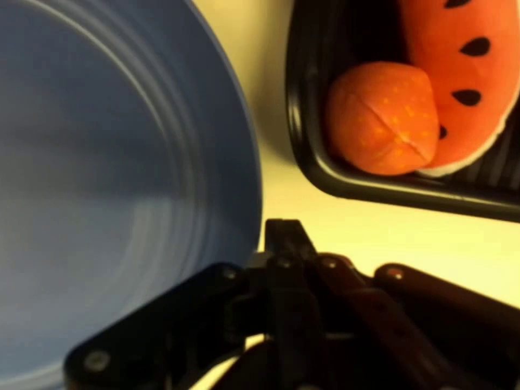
Q1. Which lies at a shorter distance from the camera: the black tray or the watermelon toy at x=471, y=70?
A1. the watermelon toy

Q2. the small orange-red toy at x=379, y=119, width
A2. 48mm

Q3. How far from the camera would you say the small orange-red toy at x=379, y=119 is?
A3. 162mm

